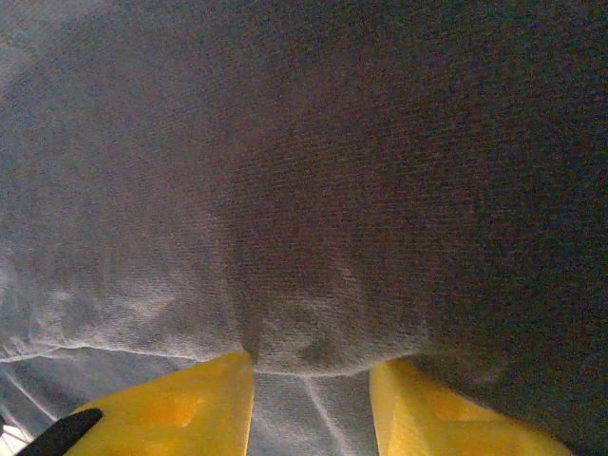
Going straight from the surface at column 309, row 413 to the surface at column 438, row 320 covers 0.06 metres.
The actual distance between the surface at column 380, row 315 and the surface at column 100, row 370 is close to 0.16 metres.
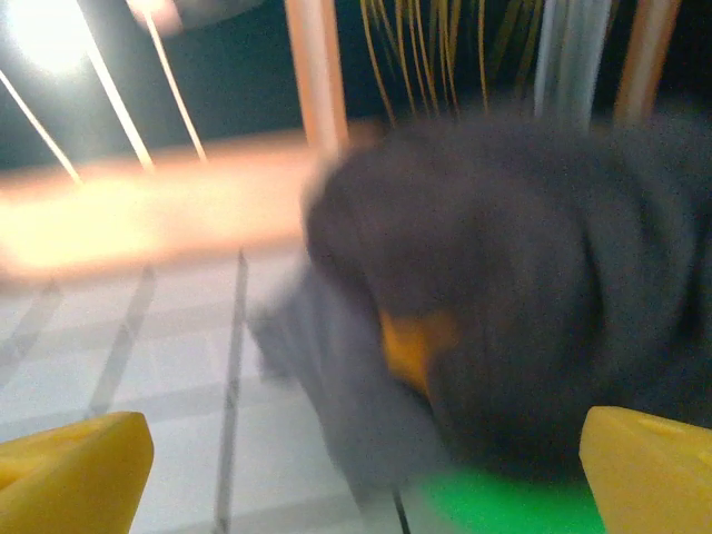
Going straight from the surface at column 376, row 67 to the surface at column 167, row 300 covers 0.31 metres.
The actual distance between the surface at column 227, row 409 and the surface at column 98, row 80 is close to 0.32 metres.
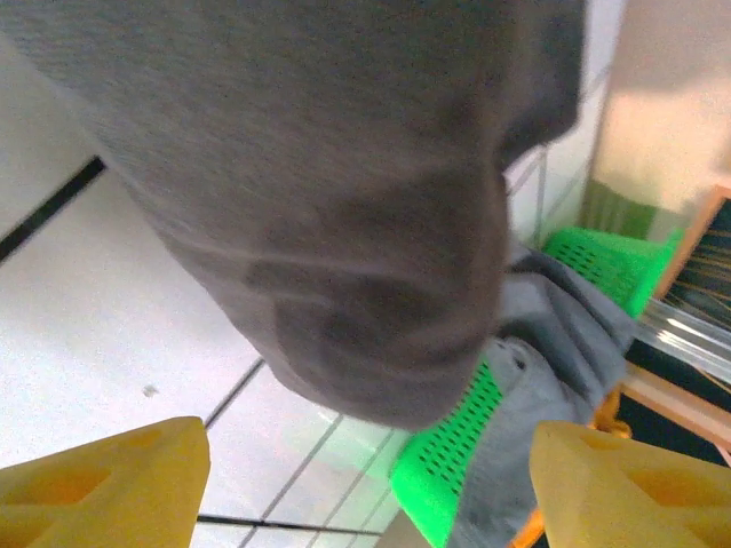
Going straight from the surface at column 229, row 389 to the surface at column 561, row 290 covers 0.27 metres.
The actual distance between the surface at column 565, row 478 and the surface at column 118, row 421 is close to 0.13 metres.
